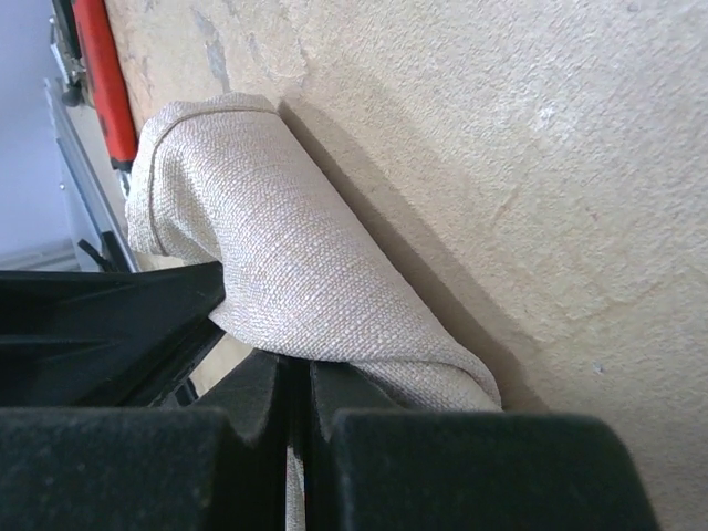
Question: Which side, right or left, should the arm veer to deliberately nudge the red handle?
Answer: left

Question: Relative to the red handle, which way, left or right in the camera view, is the gripper's sideways misalignment?
Answer: right

